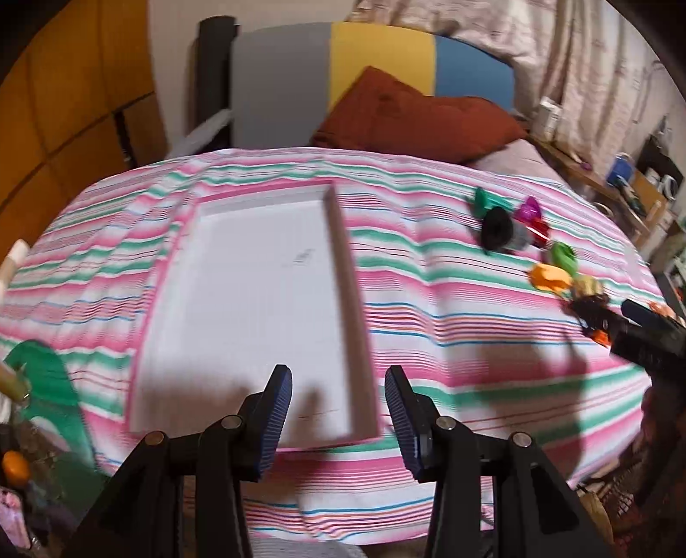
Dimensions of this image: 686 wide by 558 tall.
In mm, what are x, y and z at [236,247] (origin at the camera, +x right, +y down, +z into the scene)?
(-120, -36, 283)

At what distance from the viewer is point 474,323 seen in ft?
0.765

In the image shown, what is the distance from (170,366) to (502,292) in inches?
13.47

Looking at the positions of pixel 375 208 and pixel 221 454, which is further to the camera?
pixel 375 208

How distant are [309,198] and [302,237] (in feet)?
0.247

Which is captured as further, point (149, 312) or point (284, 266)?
point (284, 266)

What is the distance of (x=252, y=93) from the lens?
0.783 meters

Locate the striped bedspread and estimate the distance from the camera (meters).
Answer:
(430, 310), 0.253 meters

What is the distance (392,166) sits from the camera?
17.63 inches

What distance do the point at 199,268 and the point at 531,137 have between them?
1422 mm

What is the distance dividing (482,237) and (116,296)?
0.469m

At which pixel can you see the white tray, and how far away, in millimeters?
[240,310], 228 millimeters

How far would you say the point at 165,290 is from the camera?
22.4 cm

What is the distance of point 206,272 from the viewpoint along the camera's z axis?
259 mm

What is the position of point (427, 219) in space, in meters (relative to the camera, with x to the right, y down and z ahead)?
(0.112, -0.080, 0.338)

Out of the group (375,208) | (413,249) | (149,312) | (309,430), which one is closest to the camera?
(309,430)

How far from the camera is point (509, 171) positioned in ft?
1.948

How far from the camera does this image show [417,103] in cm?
51.0

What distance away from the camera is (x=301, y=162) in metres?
0.427
